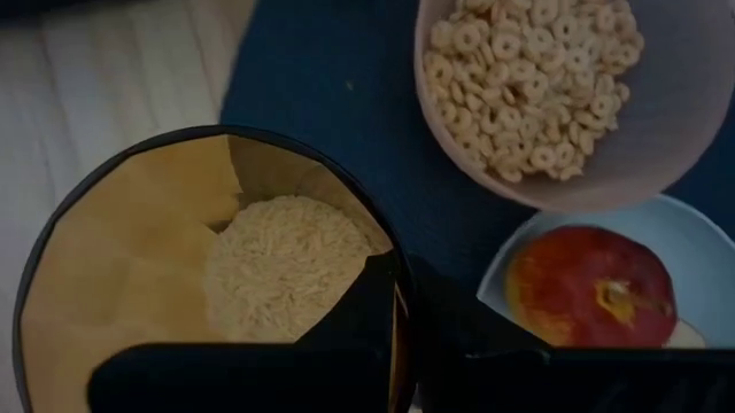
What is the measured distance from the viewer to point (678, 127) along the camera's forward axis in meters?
0.199

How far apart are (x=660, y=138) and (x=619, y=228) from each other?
0.228 ft

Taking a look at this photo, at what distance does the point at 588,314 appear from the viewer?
17.1 centimetres

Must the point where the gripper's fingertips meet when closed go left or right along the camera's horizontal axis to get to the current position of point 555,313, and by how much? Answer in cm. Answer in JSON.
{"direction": "right", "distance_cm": 7.9}

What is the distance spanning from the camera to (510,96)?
21.9 cm

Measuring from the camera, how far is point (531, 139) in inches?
9.02

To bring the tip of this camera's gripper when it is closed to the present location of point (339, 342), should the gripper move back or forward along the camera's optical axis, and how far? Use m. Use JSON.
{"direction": "back", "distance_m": 0.051}

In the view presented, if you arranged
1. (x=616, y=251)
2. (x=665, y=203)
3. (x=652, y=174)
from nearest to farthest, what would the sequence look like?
1. (x=616, y=251)
2. (x=652, y=174)
3. (x=665, y=203)

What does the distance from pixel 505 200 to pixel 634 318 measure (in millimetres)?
104

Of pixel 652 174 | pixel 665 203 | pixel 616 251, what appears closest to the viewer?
pixel 616 251

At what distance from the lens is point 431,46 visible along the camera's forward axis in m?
0.219

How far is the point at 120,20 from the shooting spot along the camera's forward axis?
0.242 metres

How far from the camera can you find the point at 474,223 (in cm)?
24.9

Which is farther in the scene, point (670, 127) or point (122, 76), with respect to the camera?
point (122, 76)

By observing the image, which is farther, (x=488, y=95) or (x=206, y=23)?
(x=206, y=23)

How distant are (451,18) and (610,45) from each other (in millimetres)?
96

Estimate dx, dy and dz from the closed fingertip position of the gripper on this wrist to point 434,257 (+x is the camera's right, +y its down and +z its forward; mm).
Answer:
(32, 12, 136)

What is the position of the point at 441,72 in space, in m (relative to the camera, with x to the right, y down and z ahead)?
(0.041, -0.079, 0.213)

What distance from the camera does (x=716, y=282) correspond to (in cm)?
23.8

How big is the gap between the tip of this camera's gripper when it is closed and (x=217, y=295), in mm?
65

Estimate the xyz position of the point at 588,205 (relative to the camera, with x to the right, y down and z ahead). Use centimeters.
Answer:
(11.3, -0.2, 19.1)

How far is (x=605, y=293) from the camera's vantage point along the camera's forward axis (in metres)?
0.170

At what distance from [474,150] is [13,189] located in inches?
11.35

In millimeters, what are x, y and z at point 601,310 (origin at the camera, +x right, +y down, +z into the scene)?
(107, 46, 170)

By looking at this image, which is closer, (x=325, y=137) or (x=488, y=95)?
(x=488, y=95)

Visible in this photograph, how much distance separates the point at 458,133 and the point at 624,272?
0.359ft

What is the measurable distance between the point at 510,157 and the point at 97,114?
26.4 centimetres
